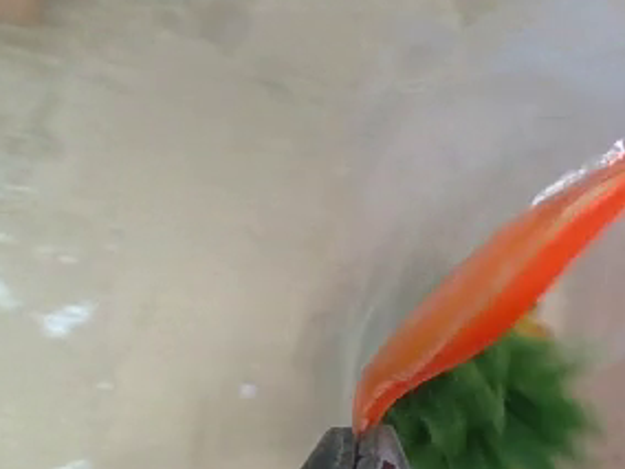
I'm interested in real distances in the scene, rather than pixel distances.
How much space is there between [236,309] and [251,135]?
9.3cm

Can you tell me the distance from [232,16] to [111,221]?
0.437ft

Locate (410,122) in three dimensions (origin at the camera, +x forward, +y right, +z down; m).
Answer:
(0.482, 0.055, -0.062)

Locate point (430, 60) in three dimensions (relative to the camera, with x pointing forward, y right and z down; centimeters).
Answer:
(49.8, 6.9, -10.0)

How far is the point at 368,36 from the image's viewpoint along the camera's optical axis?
494 millimetres

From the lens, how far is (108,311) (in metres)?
0.400

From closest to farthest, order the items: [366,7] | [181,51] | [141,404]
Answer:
1. [141,404]
2. [181,51]
3. [366,7]

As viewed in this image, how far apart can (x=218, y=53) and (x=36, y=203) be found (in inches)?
4.86

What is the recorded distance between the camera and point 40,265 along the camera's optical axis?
0.398 metres

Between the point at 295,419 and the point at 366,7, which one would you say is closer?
the point at 295,419

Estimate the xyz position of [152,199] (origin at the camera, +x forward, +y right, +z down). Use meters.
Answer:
(0.424, -0.076, -0.016)

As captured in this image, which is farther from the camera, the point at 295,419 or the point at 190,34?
the point at 190,34

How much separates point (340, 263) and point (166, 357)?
101 mm

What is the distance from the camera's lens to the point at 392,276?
1.461 ft

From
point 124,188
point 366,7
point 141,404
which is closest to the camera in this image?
point 141,404

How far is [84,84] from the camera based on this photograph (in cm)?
43.3

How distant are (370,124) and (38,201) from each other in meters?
0.176

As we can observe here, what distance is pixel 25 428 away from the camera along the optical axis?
373 millimetres

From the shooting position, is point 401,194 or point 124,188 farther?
point 401,194

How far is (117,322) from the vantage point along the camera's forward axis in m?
0.399

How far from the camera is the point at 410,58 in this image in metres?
0.493

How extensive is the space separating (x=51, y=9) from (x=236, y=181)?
0.121 metres

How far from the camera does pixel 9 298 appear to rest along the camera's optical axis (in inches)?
15.33
